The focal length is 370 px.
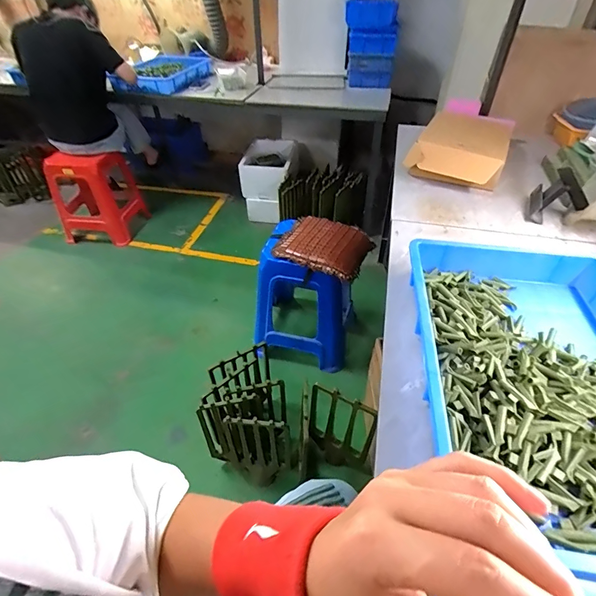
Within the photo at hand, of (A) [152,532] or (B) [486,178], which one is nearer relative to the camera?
(A) [152,532]

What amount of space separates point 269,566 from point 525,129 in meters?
1.72

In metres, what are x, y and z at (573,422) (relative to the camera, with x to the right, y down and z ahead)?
(0.370, 0.167, 0.491)

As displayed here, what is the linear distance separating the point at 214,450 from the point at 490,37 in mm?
2126

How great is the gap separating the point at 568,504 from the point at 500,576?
0.42 meters

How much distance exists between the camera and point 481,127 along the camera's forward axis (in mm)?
1192

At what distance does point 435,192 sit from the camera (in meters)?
1.08

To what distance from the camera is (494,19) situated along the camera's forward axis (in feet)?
5.44

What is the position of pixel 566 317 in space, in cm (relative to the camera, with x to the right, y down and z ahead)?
(54.2, 3.9, 73.8)

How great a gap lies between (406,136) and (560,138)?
570 millimetres

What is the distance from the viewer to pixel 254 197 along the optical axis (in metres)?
2.10

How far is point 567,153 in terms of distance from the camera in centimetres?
113.6

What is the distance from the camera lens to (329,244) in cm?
125.1

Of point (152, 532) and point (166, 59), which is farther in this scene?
point (166, 59)

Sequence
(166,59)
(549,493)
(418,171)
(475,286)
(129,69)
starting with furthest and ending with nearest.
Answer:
(166,59) > (129,69) > (418,171) > (475,286) > (549,493)

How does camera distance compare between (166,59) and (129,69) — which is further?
(166,59)

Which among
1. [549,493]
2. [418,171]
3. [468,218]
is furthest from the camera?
[418,171]

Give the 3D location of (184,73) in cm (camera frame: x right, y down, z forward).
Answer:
(-53.7, -106.0, 172.9)

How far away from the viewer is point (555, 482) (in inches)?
18.19

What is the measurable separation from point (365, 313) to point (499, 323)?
94.4 cm

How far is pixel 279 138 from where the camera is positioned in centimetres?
224.7

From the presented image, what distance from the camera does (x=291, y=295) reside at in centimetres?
170.8

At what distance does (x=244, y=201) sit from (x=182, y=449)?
55.50 inches
